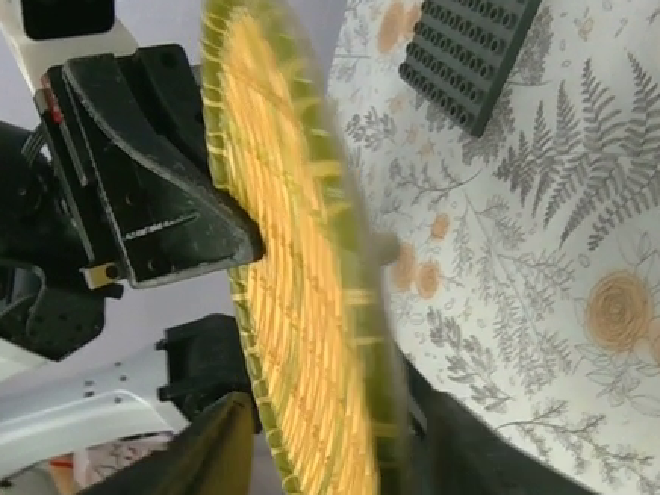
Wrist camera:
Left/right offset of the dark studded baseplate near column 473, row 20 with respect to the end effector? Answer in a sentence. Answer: Lining my fingers up with the dark studded baseplate near column 473, row 20 takes a sideways move of 9 centimetres to the right.
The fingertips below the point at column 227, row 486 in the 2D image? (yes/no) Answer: No.
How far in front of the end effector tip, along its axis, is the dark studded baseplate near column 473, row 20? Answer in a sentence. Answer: Along where the gripper points, the separation between its tips and the dark studded baseplate near column 473, row 20 is 35 centimetres.
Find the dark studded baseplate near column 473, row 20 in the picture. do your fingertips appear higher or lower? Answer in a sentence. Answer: The fingertips are lower in the picture.
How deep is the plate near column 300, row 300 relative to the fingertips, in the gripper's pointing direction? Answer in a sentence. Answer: The along-axis distance from the fingertips to the plate near column 300, row 300 works out to 6 centimetres.
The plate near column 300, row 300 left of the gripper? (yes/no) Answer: Yes.
